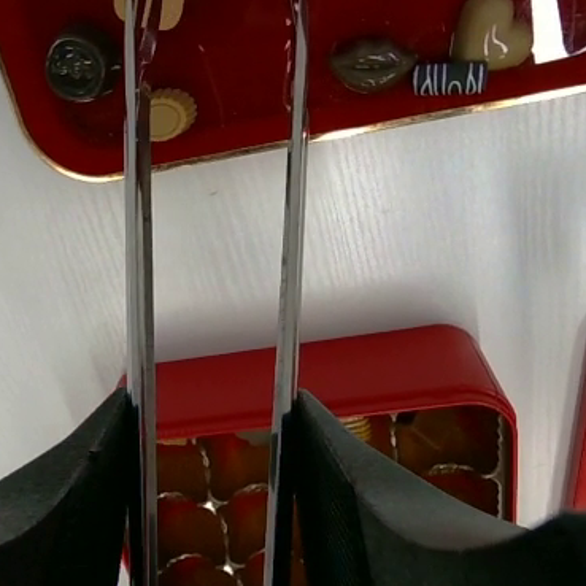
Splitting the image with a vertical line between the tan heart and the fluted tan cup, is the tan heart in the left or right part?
Right

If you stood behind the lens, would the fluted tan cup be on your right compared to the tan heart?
No

